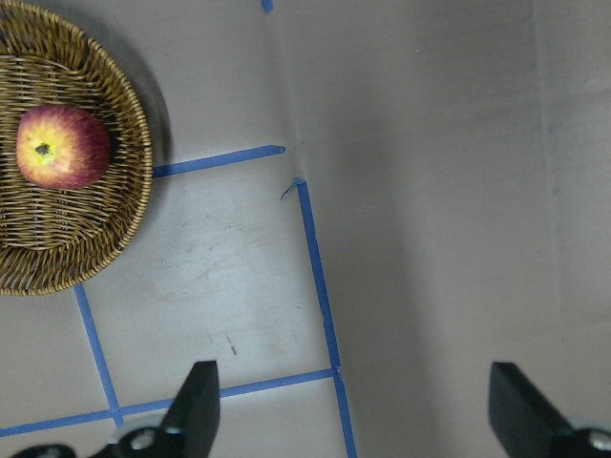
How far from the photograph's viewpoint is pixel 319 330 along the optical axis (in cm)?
45.4

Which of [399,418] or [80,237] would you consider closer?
[80,237]

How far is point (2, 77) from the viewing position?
1.288 ft

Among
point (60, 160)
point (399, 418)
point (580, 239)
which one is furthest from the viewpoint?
point (399, 418)

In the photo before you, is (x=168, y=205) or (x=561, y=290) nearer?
(x=168, y=205)

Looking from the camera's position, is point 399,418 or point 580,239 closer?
point 580,239

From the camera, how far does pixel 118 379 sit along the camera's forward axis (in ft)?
1.505

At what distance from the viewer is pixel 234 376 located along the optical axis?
46.2 centimetres

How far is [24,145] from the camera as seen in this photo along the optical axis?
34.2cm

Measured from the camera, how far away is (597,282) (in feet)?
1.491

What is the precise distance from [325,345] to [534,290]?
22.0 centimetres

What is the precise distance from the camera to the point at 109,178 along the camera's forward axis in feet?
1.354

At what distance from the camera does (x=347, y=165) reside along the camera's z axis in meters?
0.421

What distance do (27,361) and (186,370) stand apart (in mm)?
162

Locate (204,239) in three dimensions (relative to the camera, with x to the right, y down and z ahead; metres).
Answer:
(-0.105, 0.011, 0.432)

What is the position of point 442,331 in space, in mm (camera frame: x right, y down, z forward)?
(132, 106, 459)

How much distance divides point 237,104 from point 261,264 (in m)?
0.153

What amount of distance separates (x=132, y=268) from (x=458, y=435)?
1.268ft

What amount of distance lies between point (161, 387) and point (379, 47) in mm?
398

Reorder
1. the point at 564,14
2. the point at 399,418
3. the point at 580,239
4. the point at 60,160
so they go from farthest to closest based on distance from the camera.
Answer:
the point at 399,418, the point at 580,239, the point at 564,14, the point at 60,160

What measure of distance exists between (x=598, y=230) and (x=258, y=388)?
0.380 meters

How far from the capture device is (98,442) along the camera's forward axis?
0.473 m

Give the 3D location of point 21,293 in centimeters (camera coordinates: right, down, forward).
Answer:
(-25.9, 5.8, 39.4)
